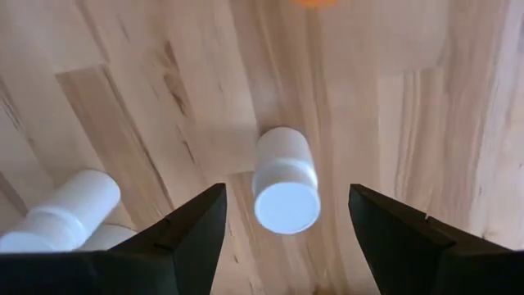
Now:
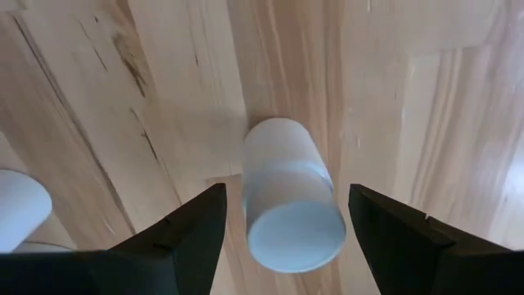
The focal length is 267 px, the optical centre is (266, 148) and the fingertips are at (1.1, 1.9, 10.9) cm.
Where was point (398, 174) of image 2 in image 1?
[381, 171]
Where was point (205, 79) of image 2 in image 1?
[227, 101]
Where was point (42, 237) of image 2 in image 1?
[115, 219]
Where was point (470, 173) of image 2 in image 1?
[443, 168]
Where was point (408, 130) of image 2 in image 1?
[384, 134]
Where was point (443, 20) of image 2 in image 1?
[401, 50]
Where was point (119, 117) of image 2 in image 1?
[167, 130]
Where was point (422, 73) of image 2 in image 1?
[390, 89]
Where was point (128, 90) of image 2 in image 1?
[174, 112]
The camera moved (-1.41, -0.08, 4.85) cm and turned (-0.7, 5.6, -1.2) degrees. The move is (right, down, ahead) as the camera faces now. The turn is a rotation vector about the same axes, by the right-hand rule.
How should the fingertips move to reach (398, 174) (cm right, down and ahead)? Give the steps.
Same point in image 1: (381, 171)
Lens distortion: small
Corrected for the turn = (381, 171) rotated by (0.7, -5.6, 1.2) degrees = (351, 169)
Shift in x = 351 - 398 = -47 px
Pixels from centre = 351 - 266 = 85 px
Depth = (focal length * move right - pixels from centre * move ahead) / shift = (267 * (-1.41) - 85 * 4.85) / (-47) = (-376.47 - 412.25) / (-47) = -788.72 / (-47) = 16.8 cm
Right of the camera = (x - centre x) * depth / focal length = (398 - 266) * 16.8 / 267 = 8.3 cm
Down from the camera = (y - centre y) * depth / focal length = (174 - 148) * 16.8 / 267 = 1.6 cm
From the fingertips = (right, down, depth) - fingertips = (8.3, 1.6, 16.8) - (1.1, 1.9, 10.9) = (7.2, -0.3, 5.9) cm
Is that point where the fingertips would close? no
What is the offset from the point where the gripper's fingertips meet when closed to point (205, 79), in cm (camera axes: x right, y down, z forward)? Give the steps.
Same point in image 1: (227, 101)
Lens distortion: small
Corrected for the turn = (227, 101) rotated by (0.7, -5.6, 1.2) degrees = (201, 96)
Shift in y = 96 - 79 = 17 px
Pixels from centre = 96 - 148 = -52 px
Depth = (focal length * move down - pixels from centre * move ahead) / shift = (267 * (-0.08) - (-52) * 4.85) / 17 = (-21.36 - (-252.2)) / 17 = 230.84 / 17 = 13.6 cm
Right of the camera = (x - centre x) * depth / focal length = (205 - 266) * 13.6 / 267 = -3.1 cm
Down from the camera = (y - centre y) * depth / focal length = (79 - 148) * 13.6 / 267 = -3.5 cm
From the fingertips = (right, down, depth) - fingertips = (-3.1, -3.5, 13.6) - (1.1, 1.9, 10.9) = (-4.2, -5.4, 2.7) cm
Is that point where the fingertips would close? no
